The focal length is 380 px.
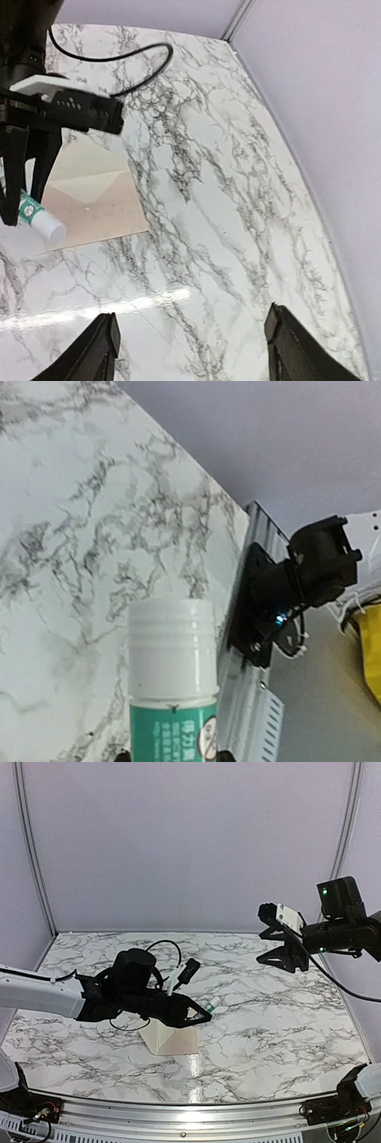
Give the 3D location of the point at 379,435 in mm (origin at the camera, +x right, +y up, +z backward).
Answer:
(305, 218, -528)

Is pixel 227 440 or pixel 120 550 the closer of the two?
pixel 120 550

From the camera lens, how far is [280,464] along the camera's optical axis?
1.987 ft

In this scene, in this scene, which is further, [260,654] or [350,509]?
[350,509]

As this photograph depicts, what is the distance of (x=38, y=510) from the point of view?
30.9cm

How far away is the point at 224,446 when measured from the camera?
60.5 cm

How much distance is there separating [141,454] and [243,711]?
333 mm

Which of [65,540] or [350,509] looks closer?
[65,540]

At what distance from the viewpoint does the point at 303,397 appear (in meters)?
0.524

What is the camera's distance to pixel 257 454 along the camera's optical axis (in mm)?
602

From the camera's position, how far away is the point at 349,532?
39.8cm

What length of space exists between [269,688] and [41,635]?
286 millimetres

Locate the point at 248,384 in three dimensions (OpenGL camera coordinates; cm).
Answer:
(9.3, 28.9, -53.2)

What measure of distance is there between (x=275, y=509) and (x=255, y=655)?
321 mm

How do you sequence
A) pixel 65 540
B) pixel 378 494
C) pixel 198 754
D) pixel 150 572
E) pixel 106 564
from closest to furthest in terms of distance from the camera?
1. pixel 198 754
2. pixel 65 540
3. pixel 106 564
4. pixel 150 572
5. pixel 378 494

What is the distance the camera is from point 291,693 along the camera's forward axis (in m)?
0.464

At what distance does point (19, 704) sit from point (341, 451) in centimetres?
57.2

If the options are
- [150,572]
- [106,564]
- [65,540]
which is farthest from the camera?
[150,572]

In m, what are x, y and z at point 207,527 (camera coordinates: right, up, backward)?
(0.023, 0.058, -0.493)

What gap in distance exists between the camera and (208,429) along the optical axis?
593mm

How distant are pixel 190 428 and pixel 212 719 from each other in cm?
58.7

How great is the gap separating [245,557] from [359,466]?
0.259 m

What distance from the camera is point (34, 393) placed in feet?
1.216
